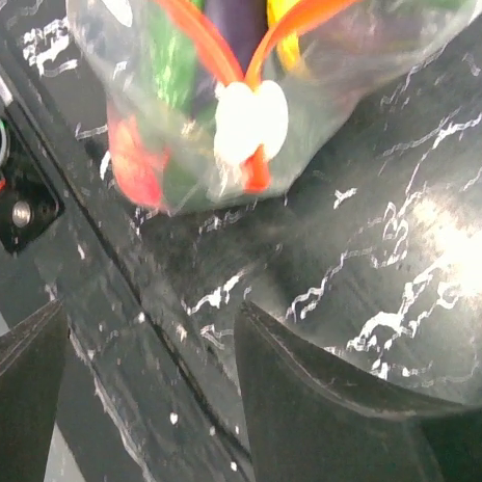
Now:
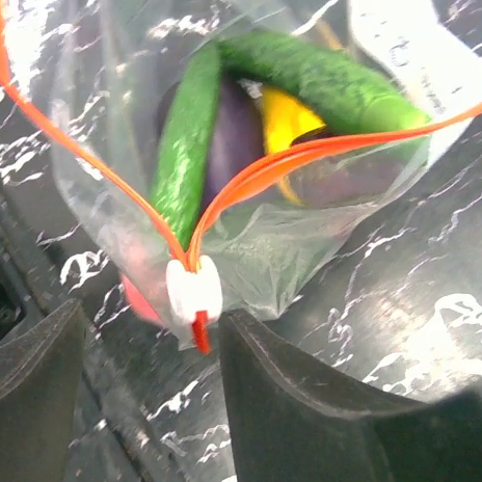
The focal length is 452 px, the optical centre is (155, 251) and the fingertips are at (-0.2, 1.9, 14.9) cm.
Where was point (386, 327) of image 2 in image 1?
[450, 223]
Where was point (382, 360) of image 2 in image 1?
[440, 259]
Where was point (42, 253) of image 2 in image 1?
[80, 149]
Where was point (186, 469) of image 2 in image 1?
[224, 361]
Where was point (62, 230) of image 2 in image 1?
[99, 122]
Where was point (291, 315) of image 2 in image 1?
[341, 211]
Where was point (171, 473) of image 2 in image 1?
[210, 364]
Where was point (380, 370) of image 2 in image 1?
[437, 269]
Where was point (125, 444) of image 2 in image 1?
[164, 336]
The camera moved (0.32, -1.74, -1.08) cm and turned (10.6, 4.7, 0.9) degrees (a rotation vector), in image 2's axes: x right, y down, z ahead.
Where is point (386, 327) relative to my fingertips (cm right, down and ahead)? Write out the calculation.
In image 1: (450, 223)
Lens distortion: small
Without the rotation = (450, 223) rotated by (-10.6, -4.7, -0.9) degrees = (401, 302)
Shift in y = 302 - 327 = -25 px
Pixels from centre = 302 - 251 = 51 px
Depth = (focal length * move down - pixels from centre * move ahead) / shift = (452 * (-1.74) - 51 * (-1.08)) / (-25) = (-786.48 - (-55.08)) / (-25) = -731.4 / (-25) = 29.3 cm
Right of the camera ~ 15.2 cm
Down from the camera ~ 4.9 cm
From the fingertips = (right, down, depth) - fingertips = (15.2, 4.9, 29.3) - (-0.2, 1.9, 14.9) = (15.4, 3.0, 14.4) cm
Would closing now pinch that exact spot? no
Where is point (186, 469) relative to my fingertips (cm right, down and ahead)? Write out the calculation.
In image 1: (224, 361)
Lens distortion: small, but the shift is too small to rely on once the turn is undone
Depth ~ 30.9 cm
Right of the camera = (x - centre x) * depth / focal length = (186 - 155) * 30.9 / 452 = 2.1 cm
Down from the camera = (y - centre y) * depth / focal length = (469 - 251) * 30.9 / 452 = 14.9 cm
From the fingertips = (right, down, depth) - fingertips = (2.1, 14.9, 30.9) - (-0.2, 1.9, 14.9) = (2.3, 13.0, 16.0) cm
Would closing now pinch that exact spot? no
